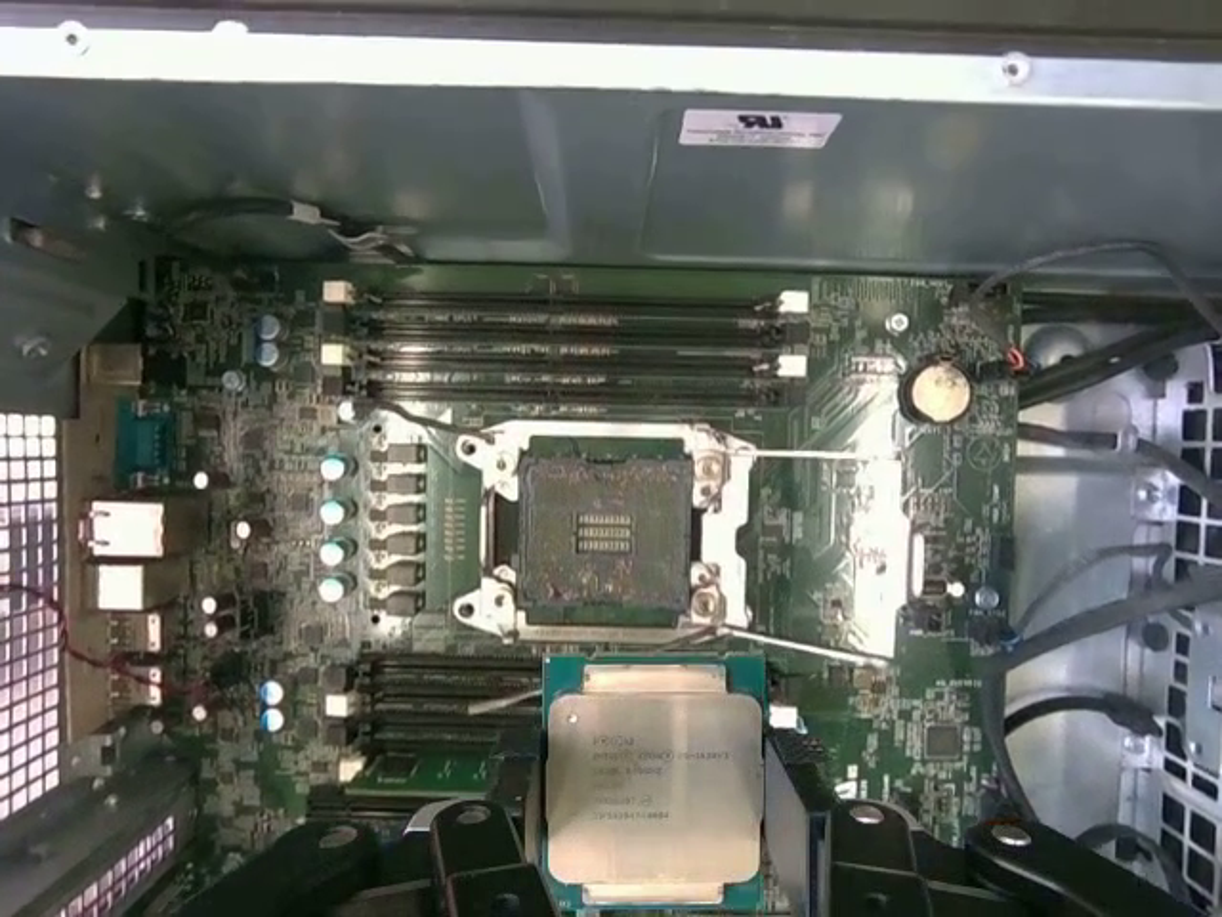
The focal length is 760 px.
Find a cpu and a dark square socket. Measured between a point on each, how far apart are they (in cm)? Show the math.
Cpu: at (653, 791), depth: about 14.5 cm
Dark square socket: at (602, 535), depth: about 26.1 cm
Difference across the image: about 4.1 cm
Depth difference = 26.1 - 14.5 = 11.6 cm
Total distance = sqrt(difference across the image^2 + depth difference^2) = sqrt(4.1^2 + 11.6^2) = 12.3 cm
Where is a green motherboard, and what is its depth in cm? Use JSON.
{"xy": [841, 354], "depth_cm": 26.3}
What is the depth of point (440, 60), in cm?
11.1
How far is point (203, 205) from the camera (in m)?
0.203
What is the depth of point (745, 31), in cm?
11.2
